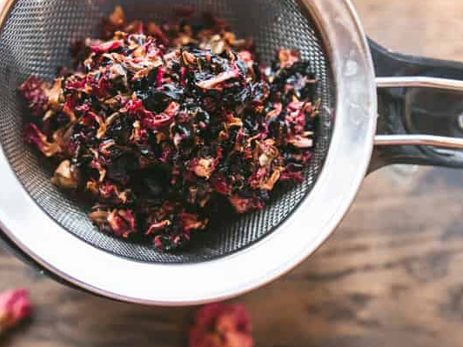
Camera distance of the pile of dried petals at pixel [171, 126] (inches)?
8.9 inches
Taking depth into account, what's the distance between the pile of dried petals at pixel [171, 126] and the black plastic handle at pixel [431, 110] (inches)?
2.5 inches
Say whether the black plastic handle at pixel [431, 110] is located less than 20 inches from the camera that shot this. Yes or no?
Yes
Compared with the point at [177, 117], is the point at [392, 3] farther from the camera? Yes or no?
Yes
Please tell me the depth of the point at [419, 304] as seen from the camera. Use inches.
11.9 inches
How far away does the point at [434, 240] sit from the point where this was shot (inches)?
12.0 inches
